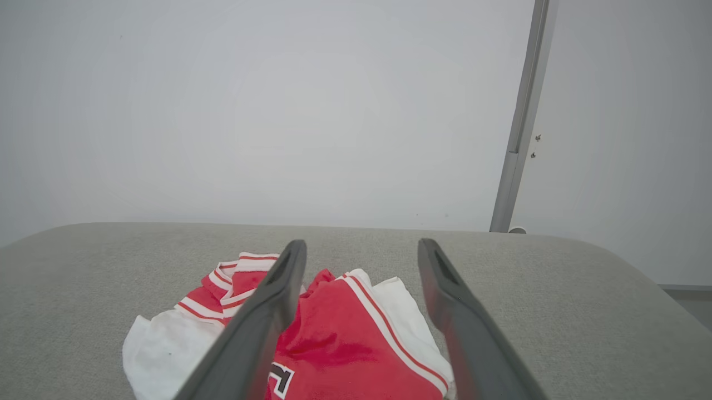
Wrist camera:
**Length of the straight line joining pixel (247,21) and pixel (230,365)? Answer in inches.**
I get 23.5 in.

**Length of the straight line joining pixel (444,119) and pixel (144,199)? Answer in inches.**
I get 28.6 in.

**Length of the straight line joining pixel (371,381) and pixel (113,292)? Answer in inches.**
I get 14.4 in.

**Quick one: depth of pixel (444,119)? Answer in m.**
0.548 m.

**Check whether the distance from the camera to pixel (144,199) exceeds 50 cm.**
Yes

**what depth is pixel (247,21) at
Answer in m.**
The camera is 0.501 m from pixel (247,21).

